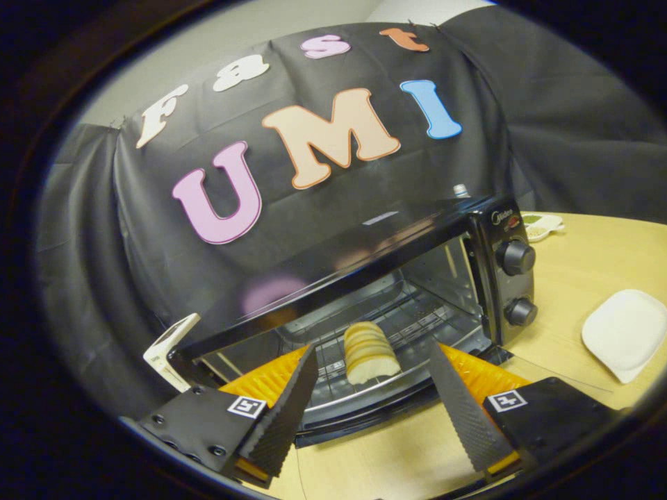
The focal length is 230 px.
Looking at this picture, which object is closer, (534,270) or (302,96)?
(534,270)

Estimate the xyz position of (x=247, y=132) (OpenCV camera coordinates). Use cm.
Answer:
(-29.1, -42.1, 59.6)

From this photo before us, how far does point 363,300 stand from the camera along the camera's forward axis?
14.43 inches

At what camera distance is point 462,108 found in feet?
1.968

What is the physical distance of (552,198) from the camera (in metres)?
0.592

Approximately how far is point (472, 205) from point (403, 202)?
532mm

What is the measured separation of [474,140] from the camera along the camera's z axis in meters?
0.629

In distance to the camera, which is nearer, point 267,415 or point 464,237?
point 267,415

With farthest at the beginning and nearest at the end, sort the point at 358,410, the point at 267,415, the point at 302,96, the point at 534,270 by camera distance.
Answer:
1. the point at 302,96
2. the point at 534,270
3. the point at 358,410
4. the point at 267,415

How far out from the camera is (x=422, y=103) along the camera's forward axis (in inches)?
23.41

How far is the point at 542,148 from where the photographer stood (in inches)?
20.49

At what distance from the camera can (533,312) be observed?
0.157 m

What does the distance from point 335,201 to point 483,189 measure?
54.2 cm

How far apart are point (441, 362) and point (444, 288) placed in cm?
16.0

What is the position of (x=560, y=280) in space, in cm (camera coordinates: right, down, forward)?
(35.7, 5.4, 22.3)

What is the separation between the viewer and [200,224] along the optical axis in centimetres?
64.2

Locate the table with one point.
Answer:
[593,257]

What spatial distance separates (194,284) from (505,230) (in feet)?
2.750
